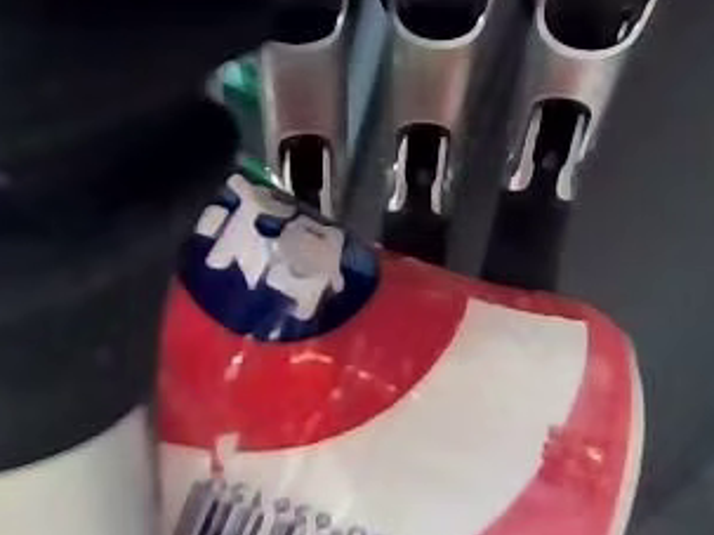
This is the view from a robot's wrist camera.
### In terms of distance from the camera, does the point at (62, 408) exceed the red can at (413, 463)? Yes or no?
No.

